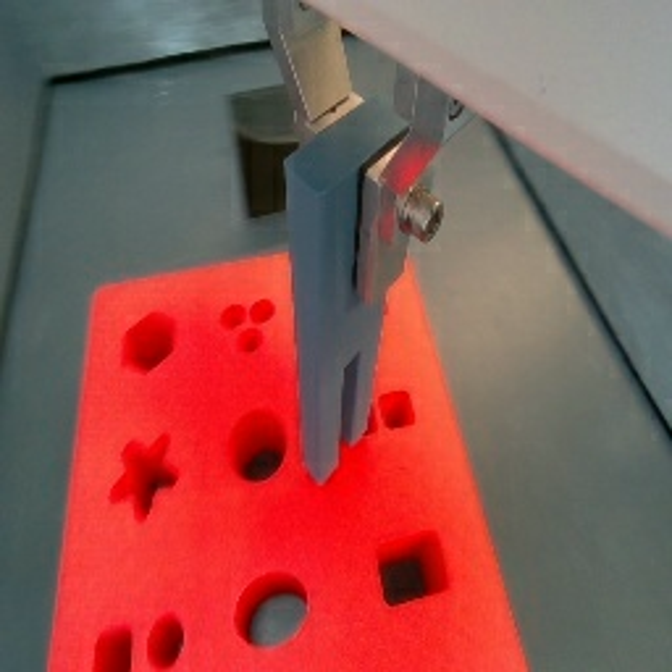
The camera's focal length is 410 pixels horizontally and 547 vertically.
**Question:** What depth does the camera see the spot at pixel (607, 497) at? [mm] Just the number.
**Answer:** 285

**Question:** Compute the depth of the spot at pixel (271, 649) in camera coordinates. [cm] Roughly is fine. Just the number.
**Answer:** 20

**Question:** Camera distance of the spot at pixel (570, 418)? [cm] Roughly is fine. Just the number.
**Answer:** 31

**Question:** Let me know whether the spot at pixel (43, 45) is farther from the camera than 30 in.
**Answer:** no

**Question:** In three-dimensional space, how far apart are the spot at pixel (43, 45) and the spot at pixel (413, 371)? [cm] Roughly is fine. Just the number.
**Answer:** 52

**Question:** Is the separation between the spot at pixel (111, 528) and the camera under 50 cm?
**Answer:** yes

